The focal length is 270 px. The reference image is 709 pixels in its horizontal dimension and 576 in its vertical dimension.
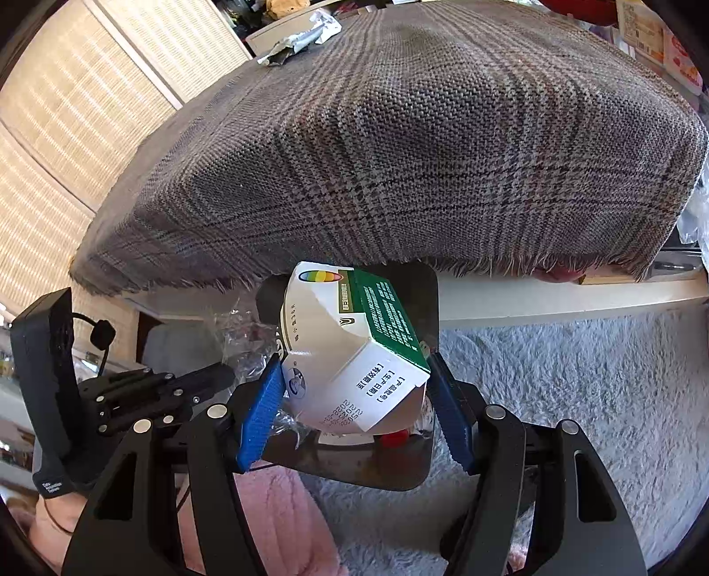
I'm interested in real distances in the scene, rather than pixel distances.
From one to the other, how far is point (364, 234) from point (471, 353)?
0.305m

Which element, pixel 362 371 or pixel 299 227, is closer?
pixel 362 371

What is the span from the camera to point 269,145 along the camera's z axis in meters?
0.126

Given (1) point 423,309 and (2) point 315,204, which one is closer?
(2) point 315,204

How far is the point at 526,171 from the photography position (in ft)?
0.372

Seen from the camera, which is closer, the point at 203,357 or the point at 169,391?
the point at 169,391

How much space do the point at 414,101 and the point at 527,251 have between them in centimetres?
14.2

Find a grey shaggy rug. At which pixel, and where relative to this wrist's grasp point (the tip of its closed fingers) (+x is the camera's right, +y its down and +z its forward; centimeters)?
(576, 398), offset (34.6, 13.1, 16.5)

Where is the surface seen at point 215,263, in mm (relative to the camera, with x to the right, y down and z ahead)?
(-142, -29, 252)

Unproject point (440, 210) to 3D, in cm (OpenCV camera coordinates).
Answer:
(5.3, -5.0, 15.6)

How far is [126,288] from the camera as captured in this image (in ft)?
1.206

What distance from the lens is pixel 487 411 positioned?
7.1cm

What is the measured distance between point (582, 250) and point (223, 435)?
0.246m

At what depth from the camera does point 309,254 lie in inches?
8.83

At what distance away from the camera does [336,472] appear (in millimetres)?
182

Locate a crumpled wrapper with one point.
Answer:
[306,35]

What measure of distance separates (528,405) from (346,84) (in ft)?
1.464

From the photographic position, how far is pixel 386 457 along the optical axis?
6.97 inches

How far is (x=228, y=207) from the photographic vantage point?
17.3 cm
